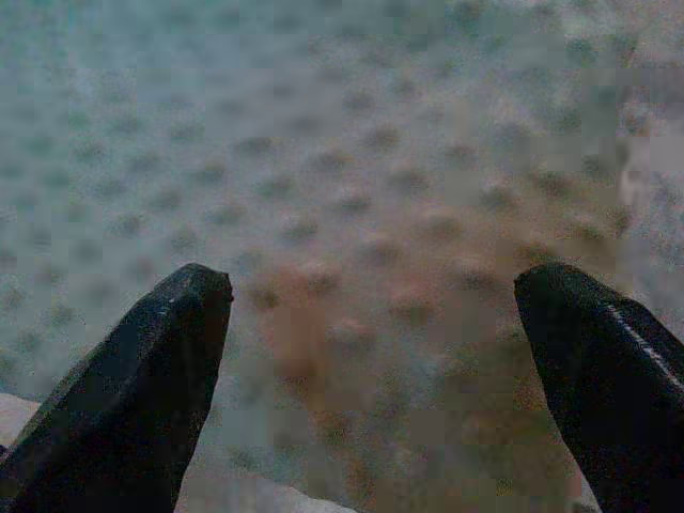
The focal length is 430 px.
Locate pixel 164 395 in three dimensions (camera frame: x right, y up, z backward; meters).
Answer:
(-0.027, -0.022, -0.066)

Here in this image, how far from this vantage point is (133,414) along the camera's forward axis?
0.06m

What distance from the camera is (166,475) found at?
0.229 ft

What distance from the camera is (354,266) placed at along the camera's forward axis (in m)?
0.12

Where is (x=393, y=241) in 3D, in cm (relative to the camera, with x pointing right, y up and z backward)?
(1.4, 0.3, -11.9)

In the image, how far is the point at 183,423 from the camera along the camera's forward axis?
0.242 feet

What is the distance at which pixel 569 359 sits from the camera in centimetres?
8.0

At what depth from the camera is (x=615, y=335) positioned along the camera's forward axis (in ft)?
0.22

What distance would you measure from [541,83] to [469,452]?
0.10m

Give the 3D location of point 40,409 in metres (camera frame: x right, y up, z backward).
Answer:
(-0.043, -0.022, -0.060)

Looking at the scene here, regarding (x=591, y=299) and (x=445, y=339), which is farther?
(x=445, y=339)

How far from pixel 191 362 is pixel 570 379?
6.9 cm

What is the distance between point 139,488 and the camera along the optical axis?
2.51 inches

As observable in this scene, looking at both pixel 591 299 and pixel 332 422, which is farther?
pixel 332 422

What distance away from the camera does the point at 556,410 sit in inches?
3.39

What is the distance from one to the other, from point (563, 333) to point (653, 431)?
2.2cm

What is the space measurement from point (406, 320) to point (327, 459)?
40 millimetres

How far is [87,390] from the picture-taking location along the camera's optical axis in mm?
60

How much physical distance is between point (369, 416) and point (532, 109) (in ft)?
0.32

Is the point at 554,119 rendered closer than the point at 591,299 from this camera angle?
No
